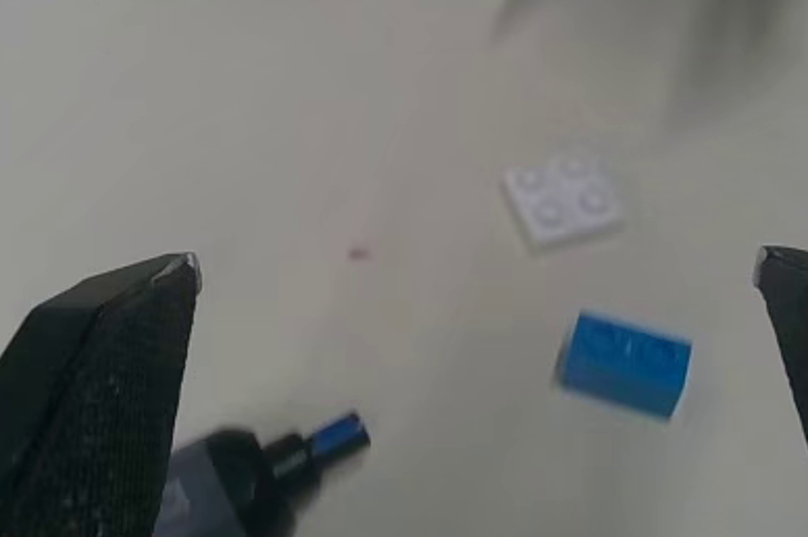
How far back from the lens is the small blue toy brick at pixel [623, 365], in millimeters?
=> It's roughly 224 millimeters from the lens.
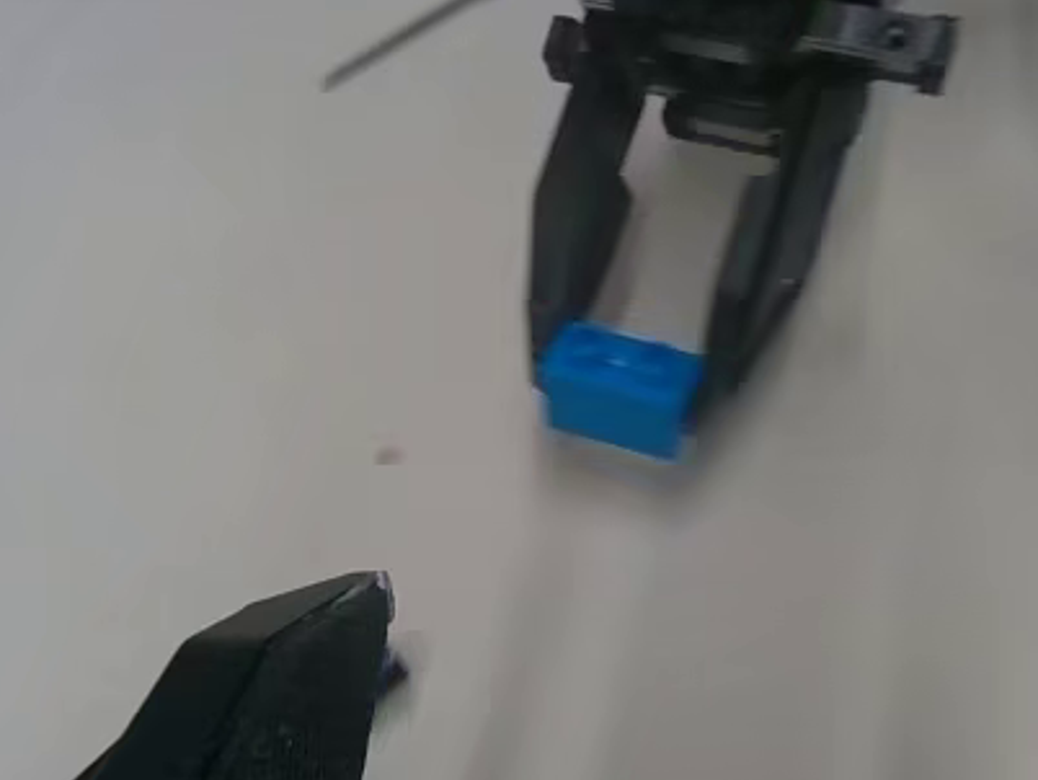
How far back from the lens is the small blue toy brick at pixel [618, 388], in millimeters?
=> It's roughly 227 millimeters from the lens.
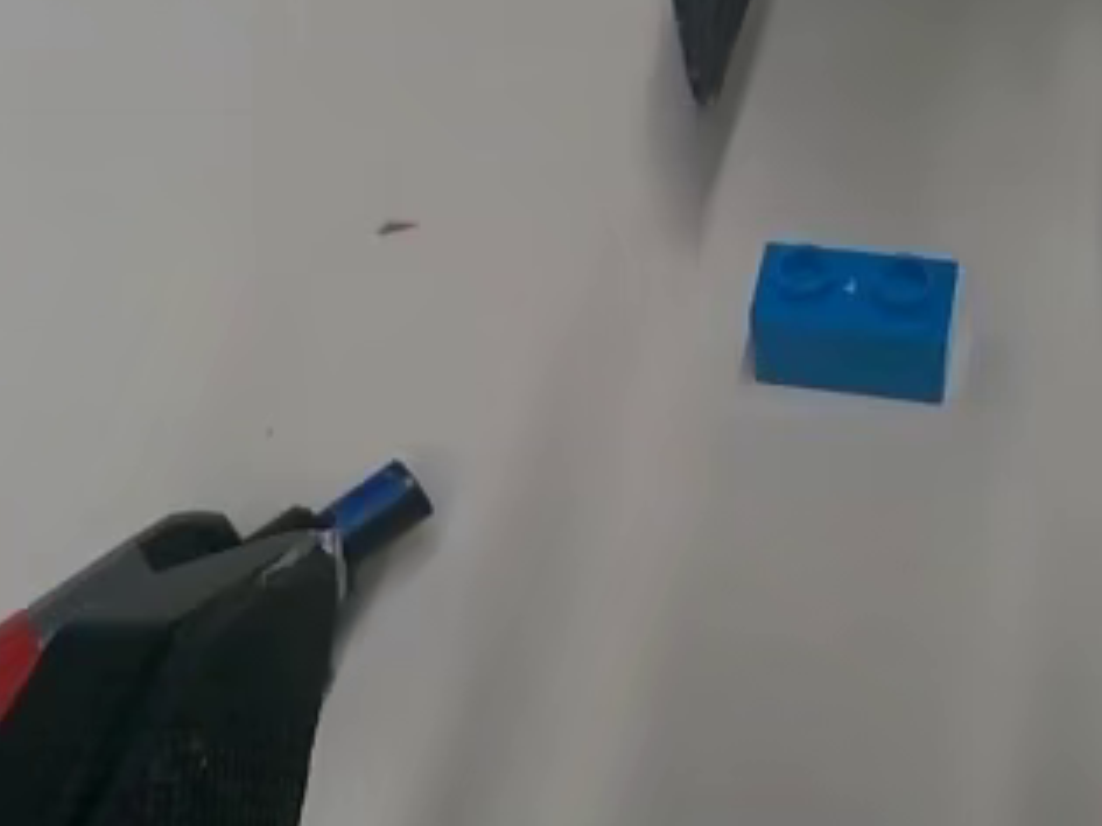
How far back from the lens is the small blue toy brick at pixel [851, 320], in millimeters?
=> It's roughly 221 millimeters from the lens.
